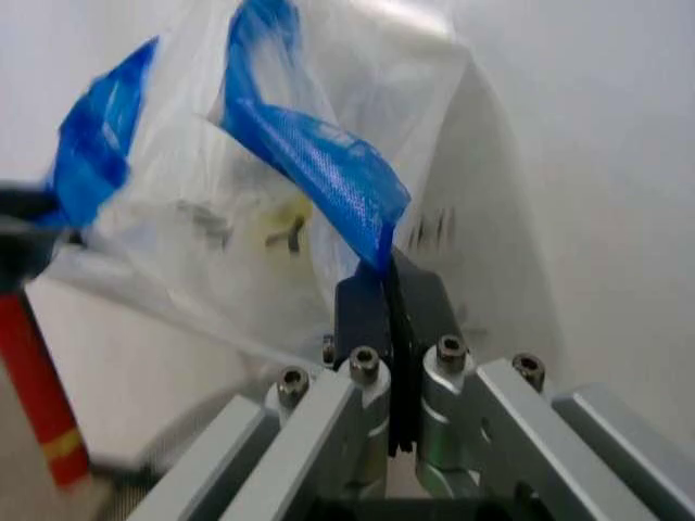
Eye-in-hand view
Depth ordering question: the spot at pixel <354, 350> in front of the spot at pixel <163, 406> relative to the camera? Yep.
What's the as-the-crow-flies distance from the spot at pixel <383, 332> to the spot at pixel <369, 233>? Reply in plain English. Measured in 3D, the distance from the spot at pixel <383, 332> to the spot at pixel <369, 233> is 29 mm.
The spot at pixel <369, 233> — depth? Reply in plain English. By my estimate, the spot at pixel <369, 233> is 119 mm from the camera.
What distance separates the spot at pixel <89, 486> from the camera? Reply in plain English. The spot at pixel <89, 486> is at a depth of 831 mm.
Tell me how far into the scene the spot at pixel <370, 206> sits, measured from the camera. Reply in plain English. From the viewpoint of this photo, the spot at pixel <370, 206> is 118 mm away.
